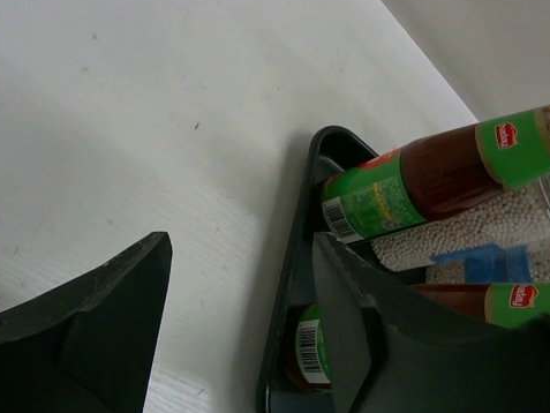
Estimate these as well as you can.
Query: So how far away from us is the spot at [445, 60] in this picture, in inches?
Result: 23.9 in.
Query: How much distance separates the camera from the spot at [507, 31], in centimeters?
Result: 56.3 cm.
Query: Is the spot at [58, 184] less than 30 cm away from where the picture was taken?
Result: Yes.
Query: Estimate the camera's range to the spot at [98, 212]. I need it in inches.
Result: 8.9 in.
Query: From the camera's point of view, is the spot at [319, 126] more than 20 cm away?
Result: Yes.
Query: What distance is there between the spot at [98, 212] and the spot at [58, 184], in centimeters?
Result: 2.4 cm.
